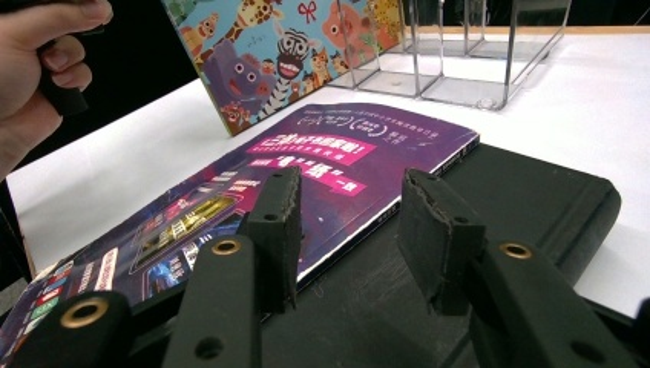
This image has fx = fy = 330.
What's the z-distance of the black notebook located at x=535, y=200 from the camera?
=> Roughly 15.0 centimetres from the viewpoint.
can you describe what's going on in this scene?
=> a black two-jawed gripper is reaching over a white table, where a glossy purple magazine rests on a flat black object. behind it there's a colorful picture of cartoon animals and a clear plastic holder. a hand gripping something black shows at the upper left.
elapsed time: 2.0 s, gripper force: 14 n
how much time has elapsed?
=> 2.0 s
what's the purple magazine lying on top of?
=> a flat black object
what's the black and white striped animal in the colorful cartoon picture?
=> zebra
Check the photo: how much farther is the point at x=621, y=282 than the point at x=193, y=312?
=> Roughly 9.6 centimetres farther from the camera.
